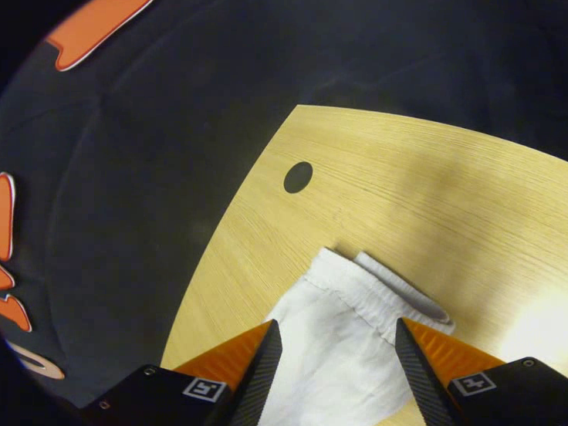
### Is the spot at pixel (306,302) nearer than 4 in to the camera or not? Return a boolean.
false

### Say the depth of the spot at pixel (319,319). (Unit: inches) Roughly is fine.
9

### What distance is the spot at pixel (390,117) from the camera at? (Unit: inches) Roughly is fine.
12

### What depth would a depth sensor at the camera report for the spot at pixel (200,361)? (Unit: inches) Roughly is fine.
4

